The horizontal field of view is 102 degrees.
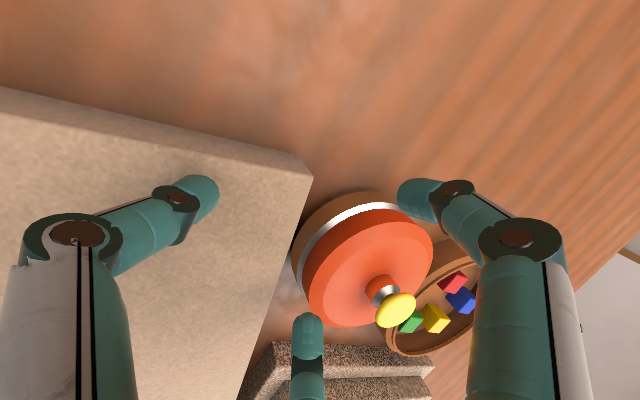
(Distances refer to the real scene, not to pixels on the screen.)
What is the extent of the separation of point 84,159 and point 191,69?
7.0 cm

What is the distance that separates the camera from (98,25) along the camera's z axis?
125mm

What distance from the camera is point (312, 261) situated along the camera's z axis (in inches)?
7.45

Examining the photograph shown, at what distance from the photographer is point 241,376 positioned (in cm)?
23.0

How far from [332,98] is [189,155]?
0.331ft

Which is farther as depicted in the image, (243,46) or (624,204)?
(624,204)

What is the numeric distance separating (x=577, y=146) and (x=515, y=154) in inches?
3.94

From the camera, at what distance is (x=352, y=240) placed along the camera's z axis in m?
0.176

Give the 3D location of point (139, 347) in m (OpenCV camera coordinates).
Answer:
(-0.121, 0.099, 0.176)

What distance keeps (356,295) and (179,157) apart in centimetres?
15.2

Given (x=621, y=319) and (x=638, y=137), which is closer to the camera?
(x=638, y=137)

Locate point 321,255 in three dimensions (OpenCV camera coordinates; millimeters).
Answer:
(1, 39, 183)

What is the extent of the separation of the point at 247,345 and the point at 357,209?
0.466 feet

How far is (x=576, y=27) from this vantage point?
22.1 cm

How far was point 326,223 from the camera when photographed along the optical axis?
19.3 cm

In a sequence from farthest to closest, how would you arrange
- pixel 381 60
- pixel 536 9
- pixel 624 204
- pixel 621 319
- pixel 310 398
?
pixel 621 319 > pixel 624 204 > pixel 536 9 > pixel 381 60 > pixel 310 398

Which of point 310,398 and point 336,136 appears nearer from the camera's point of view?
point 310,398

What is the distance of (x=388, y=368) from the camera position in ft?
1.143

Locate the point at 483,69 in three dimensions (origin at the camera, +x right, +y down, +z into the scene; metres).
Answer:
(0.131, -0.105, 0.210)

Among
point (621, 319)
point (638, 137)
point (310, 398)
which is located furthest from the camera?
point (621, 319)

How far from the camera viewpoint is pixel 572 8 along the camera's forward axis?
21.0cm

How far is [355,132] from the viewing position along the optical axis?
198 millimetres

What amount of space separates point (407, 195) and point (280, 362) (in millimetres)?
236
